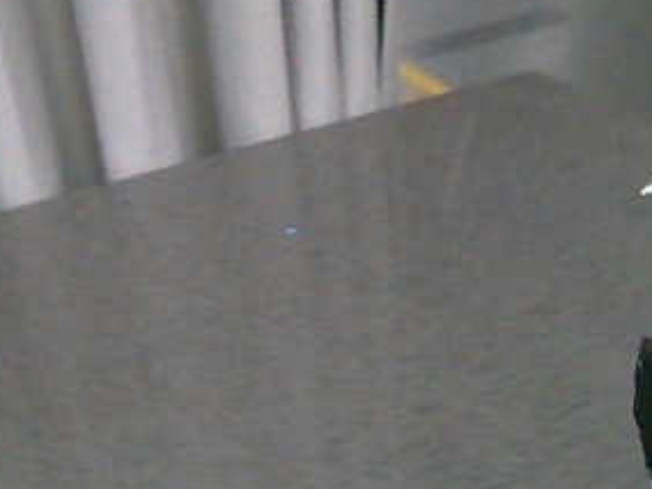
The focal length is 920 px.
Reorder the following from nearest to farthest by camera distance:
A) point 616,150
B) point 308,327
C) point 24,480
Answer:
1. point 24,480
2. point 308,327
3. point 616,150

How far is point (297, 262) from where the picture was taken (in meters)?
0.565

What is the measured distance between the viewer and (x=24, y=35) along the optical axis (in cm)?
59.3

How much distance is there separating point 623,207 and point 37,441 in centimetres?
38.0

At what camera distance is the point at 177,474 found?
41.5 centimetres

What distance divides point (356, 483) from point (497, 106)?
0.413 meters

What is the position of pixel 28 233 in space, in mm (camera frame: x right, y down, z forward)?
(-205, -7, 614)

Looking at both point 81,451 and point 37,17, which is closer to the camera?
point 81,451

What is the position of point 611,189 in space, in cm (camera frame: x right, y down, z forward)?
(18.0, -3.7, 62.2)

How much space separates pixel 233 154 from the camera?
0.704 m

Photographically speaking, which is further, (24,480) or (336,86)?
(336,86)

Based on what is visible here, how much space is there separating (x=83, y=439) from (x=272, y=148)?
32.8cm

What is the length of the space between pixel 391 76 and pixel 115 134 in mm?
229

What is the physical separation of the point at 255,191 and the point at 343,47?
0.471 ft

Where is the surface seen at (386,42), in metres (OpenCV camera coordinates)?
(0.047, -0.158, 0.721)

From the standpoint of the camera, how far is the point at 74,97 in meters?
0.642

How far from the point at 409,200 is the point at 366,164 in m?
0.063

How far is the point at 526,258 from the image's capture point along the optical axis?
0.556 metres

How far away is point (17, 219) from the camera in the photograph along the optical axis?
632mm

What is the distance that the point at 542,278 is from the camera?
1.771 feet

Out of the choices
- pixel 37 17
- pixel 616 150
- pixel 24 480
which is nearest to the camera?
pixel 24 480

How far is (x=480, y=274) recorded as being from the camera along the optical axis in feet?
1.786

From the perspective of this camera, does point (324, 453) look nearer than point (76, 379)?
Yes
